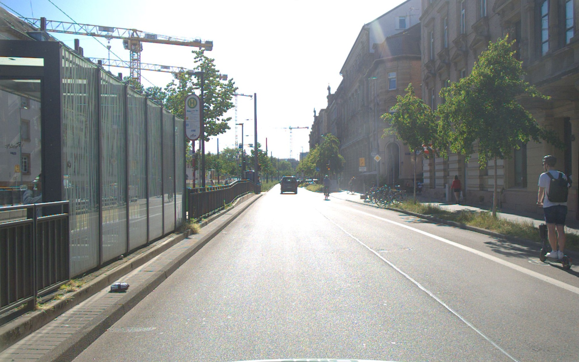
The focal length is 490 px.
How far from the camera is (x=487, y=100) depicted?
51.6 feet

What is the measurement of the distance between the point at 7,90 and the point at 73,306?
165 inches

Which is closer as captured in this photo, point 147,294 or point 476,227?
point 147,294

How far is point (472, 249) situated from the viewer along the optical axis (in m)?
11.2

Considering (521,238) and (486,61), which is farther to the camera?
(486,61)

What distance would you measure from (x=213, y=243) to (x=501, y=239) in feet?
25.3

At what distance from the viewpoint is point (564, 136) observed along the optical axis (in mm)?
18329

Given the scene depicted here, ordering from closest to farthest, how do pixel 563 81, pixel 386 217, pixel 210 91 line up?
pixel 563 81
pixel 210 91
pixel 386 217

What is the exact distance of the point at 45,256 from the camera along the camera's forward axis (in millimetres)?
4875

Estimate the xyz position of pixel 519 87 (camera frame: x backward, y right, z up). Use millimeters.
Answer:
(-15928, 7372, 2816)

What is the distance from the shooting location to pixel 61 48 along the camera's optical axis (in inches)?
218

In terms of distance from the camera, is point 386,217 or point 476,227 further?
point 386,217

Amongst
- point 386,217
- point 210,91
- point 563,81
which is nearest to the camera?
point 563,81

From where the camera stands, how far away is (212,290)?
672cm

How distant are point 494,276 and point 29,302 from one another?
6725 millimetres

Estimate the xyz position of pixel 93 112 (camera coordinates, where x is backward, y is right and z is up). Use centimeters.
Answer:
(-652, -269, 84)

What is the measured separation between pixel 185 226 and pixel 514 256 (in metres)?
7.58

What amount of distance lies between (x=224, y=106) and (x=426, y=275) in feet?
39.9

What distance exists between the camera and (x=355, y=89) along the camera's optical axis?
231 feet

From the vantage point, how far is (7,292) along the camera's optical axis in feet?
13.7

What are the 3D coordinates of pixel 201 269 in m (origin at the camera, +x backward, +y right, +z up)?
(-8.19, -1.57, -1.47)

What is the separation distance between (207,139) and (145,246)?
9.39 metres

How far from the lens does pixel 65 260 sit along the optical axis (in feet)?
17.4
